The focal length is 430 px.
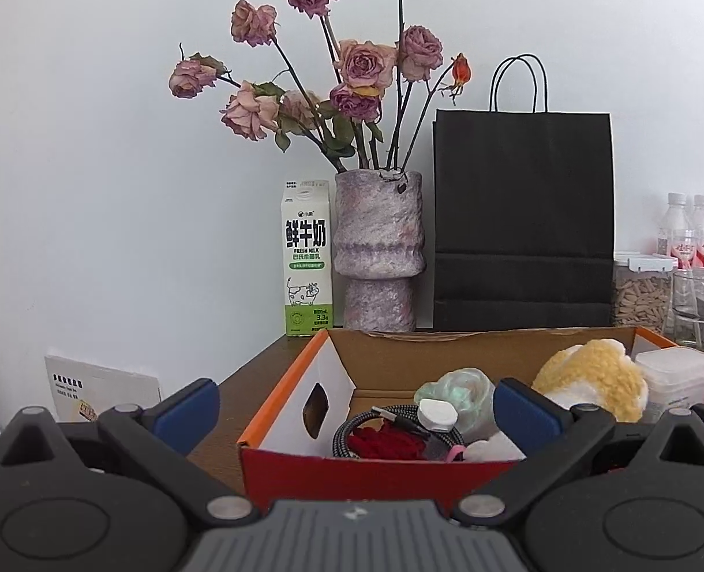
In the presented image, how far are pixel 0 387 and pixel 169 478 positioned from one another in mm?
1532

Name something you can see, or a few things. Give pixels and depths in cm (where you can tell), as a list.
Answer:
- coiled braided cable [390,422]
- vase [377,247]: 57.3 cm
- small white case [435,415]: 27.9 cm
- open cardboard box [291,380]: 28.8 cm

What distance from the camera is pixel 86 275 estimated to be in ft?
2.823

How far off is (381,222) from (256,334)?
346 millimetres

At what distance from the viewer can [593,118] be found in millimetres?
484

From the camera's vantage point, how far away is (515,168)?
53.5 centimetres

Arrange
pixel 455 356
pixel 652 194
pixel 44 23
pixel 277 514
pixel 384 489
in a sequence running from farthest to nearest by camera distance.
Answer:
pixel 44 23, pixel 652 194, pixel 455 356, pixel 384 489, pixel 277 514

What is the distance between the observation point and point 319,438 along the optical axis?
0.957ft

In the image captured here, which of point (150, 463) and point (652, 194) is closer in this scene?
point (150, 463)

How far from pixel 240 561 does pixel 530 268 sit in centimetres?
56.0

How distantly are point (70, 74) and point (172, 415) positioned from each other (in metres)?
1.088

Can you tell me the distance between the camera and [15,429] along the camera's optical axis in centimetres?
7.1

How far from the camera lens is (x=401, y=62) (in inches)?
18.82

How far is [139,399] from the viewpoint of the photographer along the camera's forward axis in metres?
0.874

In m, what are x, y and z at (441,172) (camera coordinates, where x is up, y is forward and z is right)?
(0.151, 0.556, 0.119)

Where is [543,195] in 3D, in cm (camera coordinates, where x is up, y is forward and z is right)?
(12.0, 52.7, 25.6)

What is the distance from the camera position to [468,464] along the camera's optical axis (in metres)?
0.180

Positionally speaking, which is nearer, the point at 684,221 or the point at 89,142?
the point at 684,221
